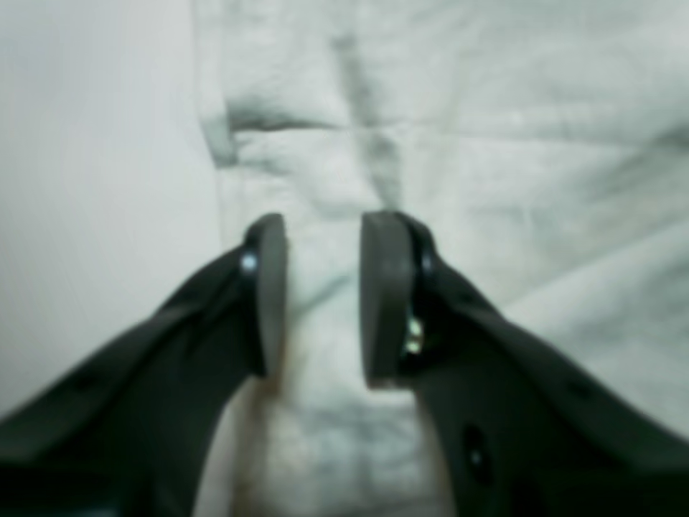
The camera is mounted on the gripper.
Is the spot at x=117, y=426 or the spot at x=195, y=255 the nearer one?

spot at x=117, y=426

What is the direct line distance between the spot at x=133, y=265 and the spot at x=354, y=403, in mm?

78

If you measured straight from the spot at x=383, y=435 to the spot at x=517, y=248 with a ruler, what would you get, in mm?

65

Quick check: how far is the spot at x=11, y=152 from the spot at x=117, y=426, in mm?

113

